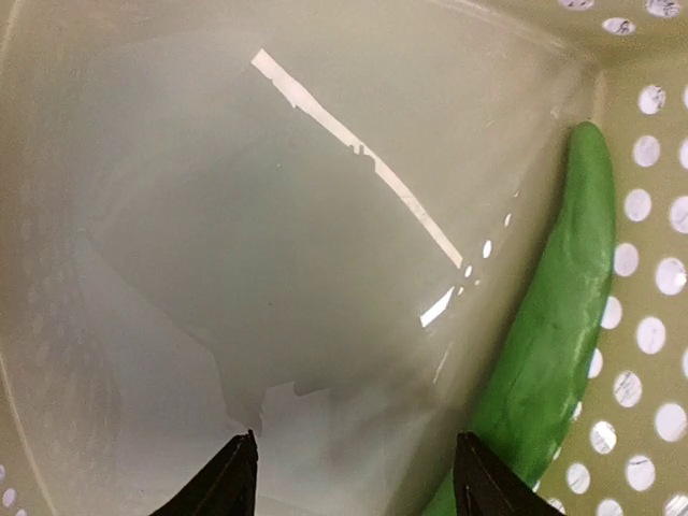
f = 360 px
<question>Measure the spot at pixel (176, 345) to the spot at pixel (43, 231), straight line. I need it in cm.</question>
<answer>~5.3 cm.</answer>
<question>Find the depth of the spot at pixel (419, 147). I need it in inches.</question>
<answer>~3.4 in.</answer>
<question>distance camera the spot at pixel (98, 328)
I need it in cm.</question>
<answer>~8.8 cm.</answer>
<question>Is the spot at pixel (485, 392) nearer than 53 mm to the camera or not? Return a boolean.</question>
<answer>False</answer>
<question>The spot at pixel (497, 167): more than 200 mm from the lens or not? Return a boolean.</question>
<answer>False</answer>
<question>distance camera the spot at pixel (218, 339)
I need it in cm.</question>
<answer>~9.2 cm.</answer>
